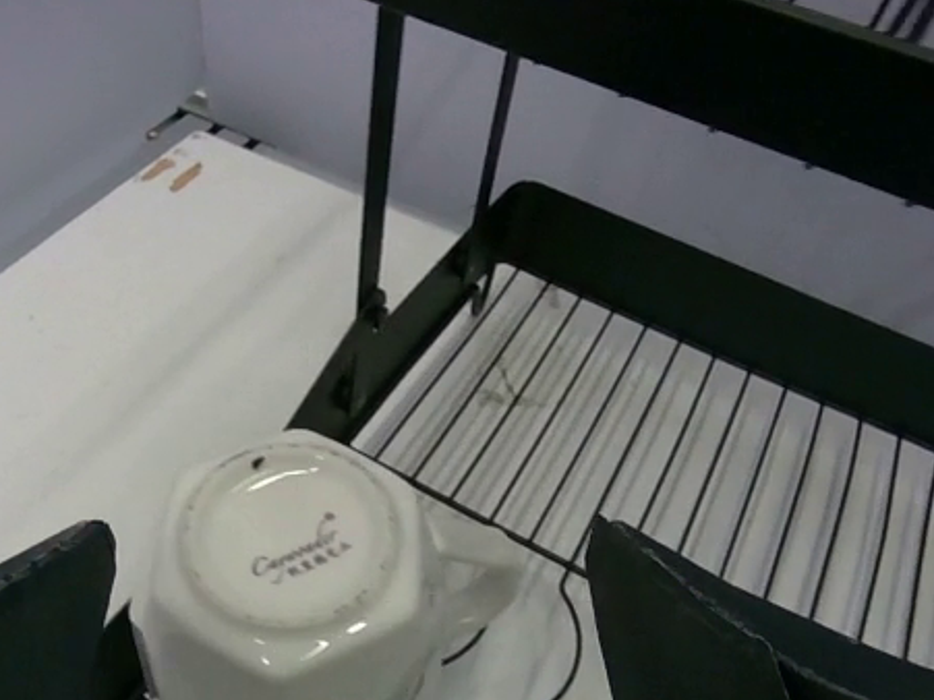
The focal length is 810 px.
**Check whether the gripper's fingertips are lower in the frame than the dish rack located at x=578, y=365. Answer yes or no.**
yes

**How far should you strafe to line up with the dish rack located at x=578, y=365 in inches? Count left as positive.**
-3.9

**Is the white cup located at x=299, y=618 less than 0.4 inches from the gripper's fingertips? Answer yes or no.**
no

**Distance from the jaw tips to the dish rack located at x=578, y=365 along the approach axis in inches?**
7.9

